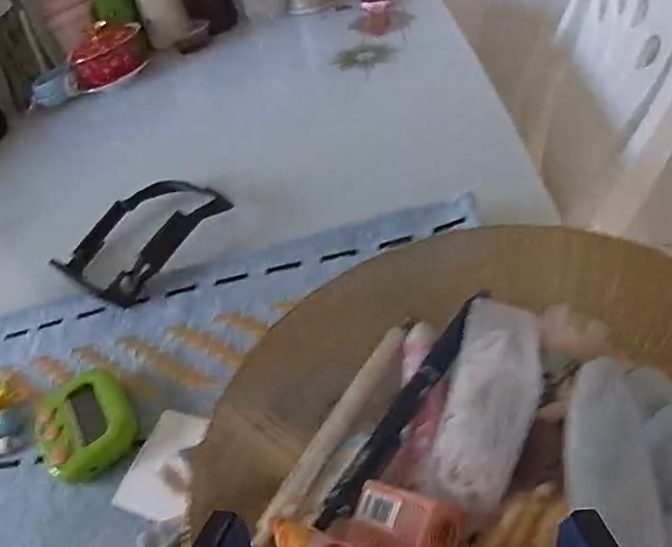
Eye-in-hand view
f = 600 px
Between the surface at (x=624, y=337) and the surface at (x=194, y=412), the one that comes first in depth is the surface at (x=624, y=337).
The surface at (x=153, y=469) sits 32.3 cm from the camera.
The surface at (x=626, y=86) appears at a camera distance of 57.1 cm.
